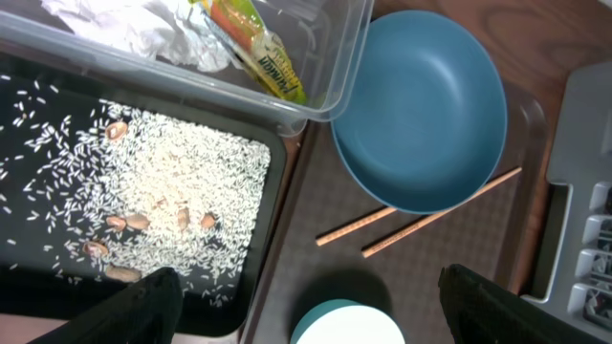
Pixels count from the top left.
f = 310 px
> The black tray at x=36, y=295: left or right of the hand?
For the black tray at x=36, y=295, it's left.
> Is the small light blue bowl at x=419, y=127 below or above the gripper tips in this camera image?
In the camera image, the small light blue bowl at x=419, y=127 is above the gripper tips.
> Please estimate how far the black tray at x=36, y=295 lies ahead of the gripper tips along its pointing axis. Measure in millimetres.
Estimated 114 millimetres.
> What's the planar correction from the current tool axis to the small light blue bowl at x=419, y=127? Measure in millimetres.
It's 128 millimetres to the right and 39 millimetres down.
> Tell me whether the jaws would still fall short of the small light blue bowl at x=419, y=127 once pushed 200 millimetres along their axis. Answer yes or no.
yes
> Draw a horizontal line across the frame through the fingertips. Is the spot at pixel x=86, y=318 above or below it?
In the frame, the spot at pixel x=86, y=318 is below the fingertips.
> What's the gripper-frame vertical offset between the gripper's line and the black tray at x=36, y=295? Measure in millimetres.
Estimate: 134 millimetres down.
